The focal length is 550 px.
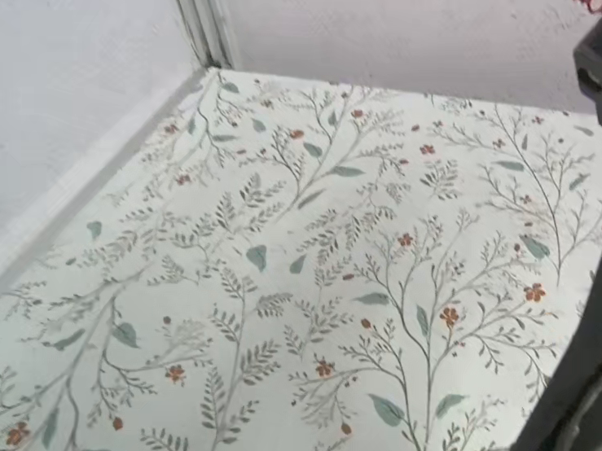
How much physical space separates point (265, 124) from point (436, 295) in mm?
307

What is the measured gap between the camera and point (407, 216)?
1.705 ft

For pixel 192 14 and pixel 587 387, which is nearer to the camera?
pixel 587 387

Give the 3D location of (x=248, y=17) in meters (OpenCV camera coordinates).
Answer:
(-0.060, -0.259, 0.776)

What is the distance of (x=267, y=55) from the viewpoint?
31.68 inches

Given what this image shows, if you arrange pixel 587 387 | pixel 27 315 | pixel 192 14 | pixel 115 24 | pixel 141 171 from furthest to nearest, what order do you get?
pixel 192 14
pixel 115 24
pixel 141 171
pixel 27 315
pixel 587 387

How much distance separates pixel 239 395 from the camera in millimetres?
429

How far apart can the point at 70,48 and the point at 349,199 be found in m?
0.326

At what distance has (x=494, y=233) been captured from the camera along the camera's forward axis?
1.583ft

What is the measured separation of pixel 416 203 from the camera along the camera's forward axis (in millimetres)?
529

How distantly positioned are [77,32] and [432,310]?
0.464 metres

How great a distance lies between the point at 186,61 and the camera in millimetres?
802

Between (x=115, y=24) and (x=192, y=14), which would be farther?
(x=192, y=14)

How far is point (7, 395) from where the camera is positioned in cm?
47.6

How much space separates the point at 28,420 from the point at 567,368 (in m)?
0.436

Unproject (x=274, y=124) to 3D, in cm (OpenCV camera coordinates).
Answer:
(-2.3, -10.9, 66.0)

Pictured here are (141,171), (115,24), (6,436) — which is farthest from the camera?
(115,24)

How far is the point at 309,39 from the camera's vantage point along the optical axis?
0.757 m

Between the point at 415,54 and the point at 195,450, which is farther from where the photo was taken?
the point at 415,54

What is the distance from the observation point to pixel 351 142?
2.014 ft

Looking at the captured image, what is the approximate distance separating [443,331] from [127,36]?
0.502 metres

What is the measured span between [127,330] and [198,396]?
0.094 meters

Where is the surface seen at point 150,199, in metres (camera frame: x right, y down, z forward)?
(-0.140, -0.024, 0.606)
